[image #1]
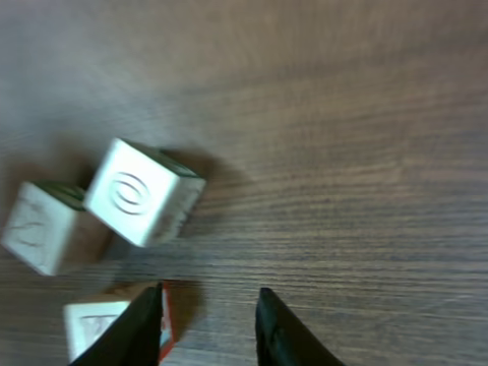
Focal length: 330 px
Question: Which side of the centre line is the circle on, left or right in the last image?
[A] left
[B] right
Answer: A

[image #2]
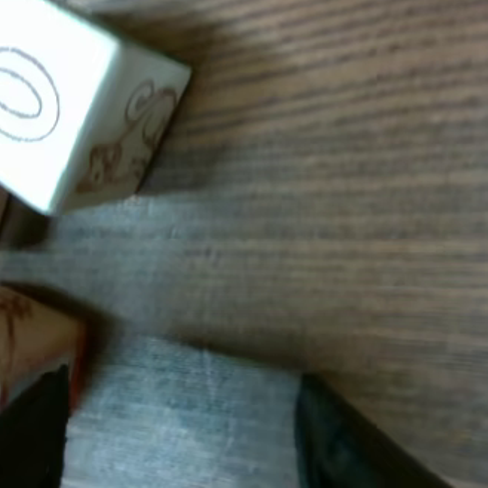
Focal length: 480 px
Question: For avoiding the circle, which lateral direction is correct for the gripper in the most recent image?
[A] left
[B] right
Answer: B

